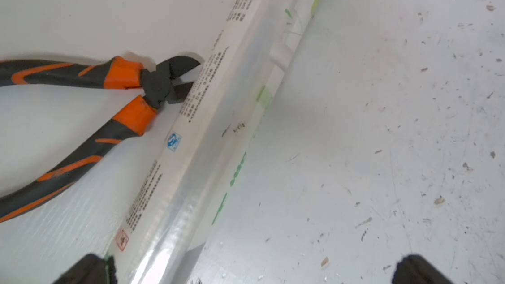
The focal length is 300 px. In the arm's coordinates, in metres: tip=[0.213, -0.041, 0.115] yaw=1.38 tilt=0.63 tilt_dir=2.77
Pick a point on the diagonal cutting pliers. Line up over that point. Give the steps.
Diagonal cutting pliers: pixel (135, 116)
Going straight down, the gripper lands at: (232, 206)
Error right in the image ~ -0.061 m
Error up in the image ~ 0.054 m
Image right, in the arm's axes = (cos(yaw), sin(yaw)) = (cos(1.38), sin(1.38)) = (0.190, 0.982)
Image up, in the arm's axes = (-sin(yaw), cos(yaw)) = (-0.982, 0.190)
Move = error right * image right + error up * image up = -0.061 * (0.190, 0.982) + 0.054 * (-0.982, 0.190) = (-0.065, -0.050) m
Goal = tip + move = (0.213, -0.041) + (-0.065, -0.050) = (0.148, -0.091) m
Distance to move = sqrt((-0.065)**2 + (-0.050)**2) = 0.082 m
Lined up before moving (within 0.02 m)? 0.082 >= 0.02, so no
